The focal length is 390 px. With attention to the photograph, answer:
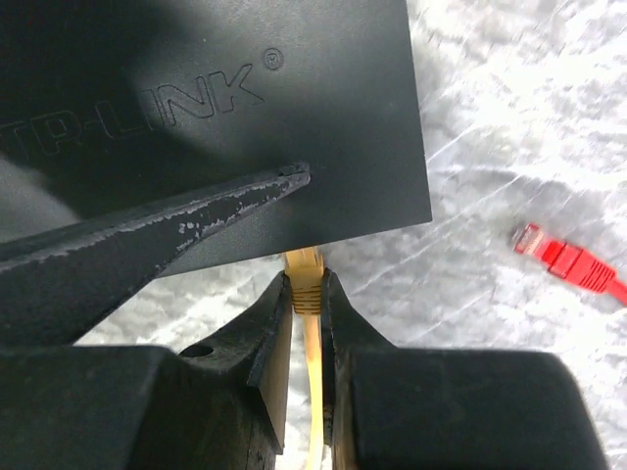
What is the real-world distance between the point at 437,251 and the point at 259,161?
0.258 ft

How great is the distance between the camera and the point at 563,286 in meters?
0.15

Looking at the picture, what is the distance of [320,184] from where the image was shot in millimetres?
112

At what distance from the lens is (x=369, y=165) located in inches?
4.34

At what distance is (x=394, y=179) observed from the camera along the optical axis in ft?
0.37

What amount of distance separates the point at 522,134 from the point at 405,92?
5.5 centimetres

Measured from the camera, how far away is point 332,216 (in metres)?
0.12

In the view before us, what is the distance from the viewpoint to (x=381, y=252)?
0.487 ft

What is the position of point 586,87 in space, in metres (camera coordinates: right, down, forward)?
(0.088, -0.048, 0.126)

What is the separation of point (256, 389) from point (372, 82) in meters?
0.08

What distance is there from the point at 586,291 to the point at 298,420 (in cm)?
13.8

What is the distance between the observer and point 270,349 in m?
0.10

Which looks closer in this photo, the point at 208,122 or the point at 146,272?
the point at 146,272

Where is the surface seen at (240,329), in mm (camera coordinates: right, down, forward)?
(-19, 22, 89)

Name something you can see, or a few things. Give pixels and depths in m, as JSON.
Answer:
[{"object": "yellow plug", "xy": [305, 272], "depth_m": 0.134}, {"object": "loose red plug", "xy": [560, 257], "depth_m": 0.135}]

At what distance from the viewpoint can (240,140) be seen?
0.11 m

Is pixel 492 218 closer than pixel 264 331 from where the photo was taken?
No

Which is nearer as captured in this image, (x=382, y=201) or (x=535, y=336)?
(x=382, y=201)
